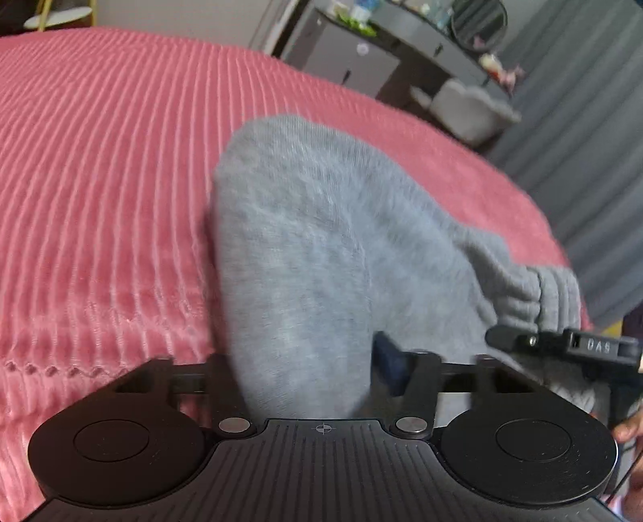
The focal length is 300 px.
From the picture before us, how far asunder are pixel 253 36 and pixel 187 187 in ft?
5.818

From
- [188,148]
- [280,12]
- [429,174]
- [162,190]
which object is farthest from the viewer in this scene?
[280,12]

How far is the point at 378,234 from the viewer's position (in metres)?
0.196

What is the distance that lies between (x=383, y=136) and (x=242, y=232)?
0.362 m

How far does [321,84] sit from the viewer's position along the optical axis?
426mm

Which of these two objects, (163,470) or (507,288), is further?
(507,288)

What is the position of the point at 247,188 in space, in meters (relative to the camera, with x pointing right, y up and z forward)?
(-0.034, 0.036, 0.131)

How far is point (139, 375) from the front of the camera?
0.262ft

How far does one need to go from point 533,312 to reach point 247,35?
1.897 metres

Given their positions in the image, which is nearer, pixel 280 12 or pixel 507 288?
pixel 507 288

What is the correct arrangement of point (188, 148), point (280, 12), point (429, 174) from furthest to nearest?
1. point (280, 12)
2. point (429, 174)
3. point (188, 148)

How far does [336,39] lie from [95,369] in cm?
152.4

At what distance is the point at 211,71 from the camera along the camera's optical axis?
29.6cm

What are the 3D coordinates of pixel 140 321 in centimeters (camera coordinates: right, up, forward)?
(-9.0, -2.7, 12.8)

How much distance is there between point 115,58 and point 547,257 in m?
0.890

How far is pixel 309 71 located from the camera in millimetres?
1259

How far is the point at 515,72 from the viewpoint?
1.387m

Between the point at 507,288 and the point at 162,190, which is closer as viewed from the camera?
the point at 162,190

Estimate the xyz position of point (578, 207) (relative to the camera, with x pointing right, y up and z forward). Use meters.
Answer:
(1.284, 0.300, 1.090)

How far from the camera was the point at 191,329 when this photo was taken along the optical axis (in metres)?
0.140

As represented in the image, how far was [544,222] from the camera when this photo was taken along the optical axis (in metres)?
0.749

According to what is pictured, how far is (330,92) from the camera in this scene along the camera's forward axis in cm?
41.8

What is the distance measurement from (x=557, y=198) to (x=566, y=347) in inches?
60.35
